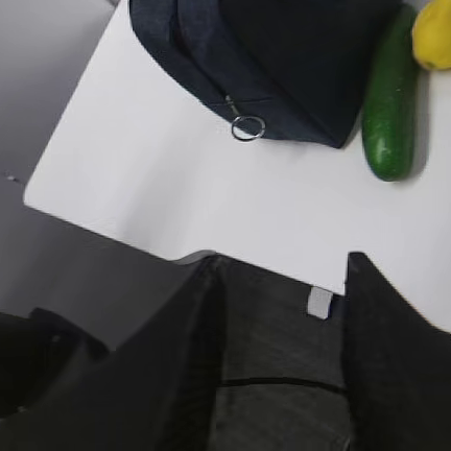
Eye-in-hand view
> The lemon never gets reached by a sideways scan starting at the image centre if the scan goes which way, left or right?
Left
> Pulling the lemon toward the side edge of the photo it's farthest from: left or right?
Left
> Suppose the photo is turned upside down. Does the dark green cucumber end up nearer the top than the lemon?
Yes
